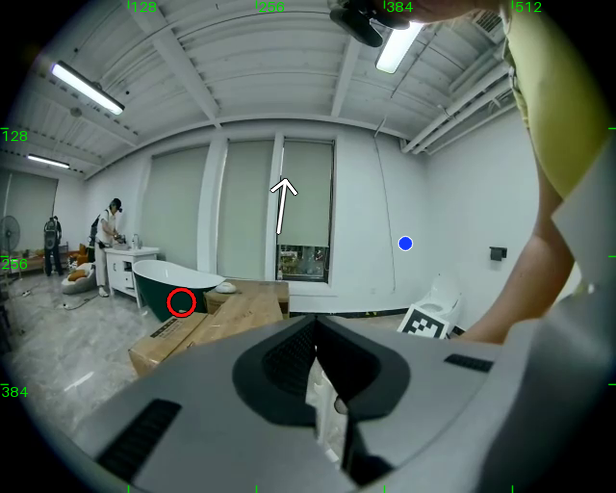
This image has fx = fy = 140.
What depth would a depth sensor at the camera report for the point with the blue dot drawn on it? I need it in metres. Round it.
1.9 m
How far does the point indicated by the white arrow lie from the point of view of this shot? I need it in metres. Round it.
1.9 m
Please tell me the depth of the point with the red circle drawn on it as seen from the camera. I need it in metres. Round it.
1.1 m
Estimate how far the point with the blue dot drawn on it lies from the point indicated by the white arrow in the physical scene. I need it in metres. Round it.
2.0 m
